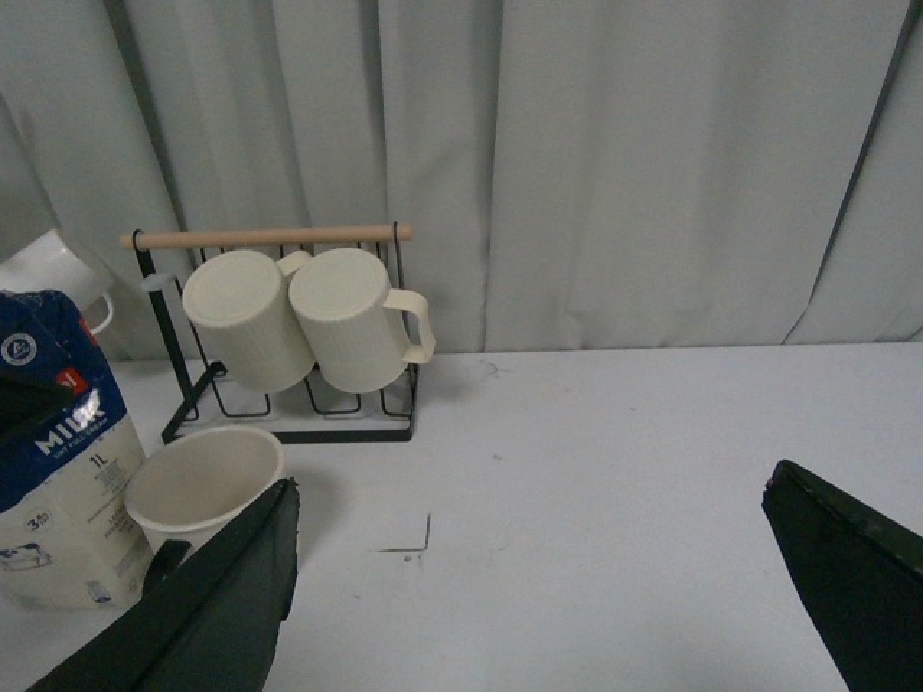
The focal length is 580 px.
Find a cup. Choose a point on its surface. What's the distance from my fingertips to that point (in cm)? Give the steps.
Where the fingertips would meet: at (507, 481), depth ≈ 10.0 cm
Cup: at (348, 306), depth ≈ 41.5 cm
Forward = object depth - fingertip depth = 41.5 - 10.0 = 31.5 cm
Right of the fingertips ≈ -9.0 cm
Down from the fingertips ≈ -5.6 cm
Distance = √(forward² + right² + down²) = √(31.5² + (-9.0)² + (-5.6)²) = 33.2 cm
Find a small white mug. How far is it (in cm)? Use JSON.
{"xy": [204, 479], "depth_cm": 40.4}
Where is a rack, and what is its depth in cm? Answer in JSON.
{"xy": [348, 418], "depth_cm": 53.3}
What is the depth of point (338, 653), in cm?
34.3
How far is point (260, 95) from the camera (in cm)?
47.0
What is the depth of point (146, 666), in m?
0.064
